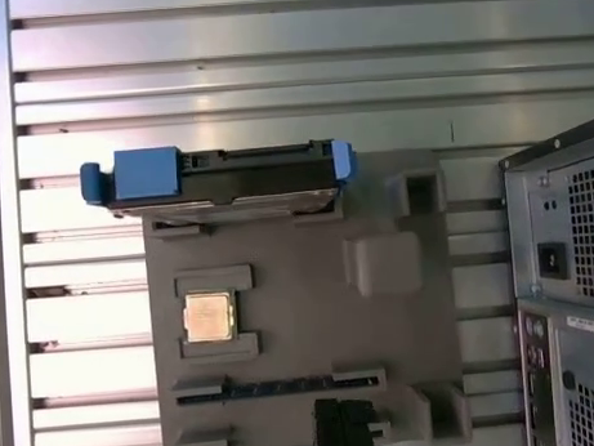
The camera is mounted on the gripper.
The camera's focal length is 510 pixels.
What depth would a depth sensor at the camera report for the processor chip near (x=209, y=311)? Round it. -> 0.35 meters
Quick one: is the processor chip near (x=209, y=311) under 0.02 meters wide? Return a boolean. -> false
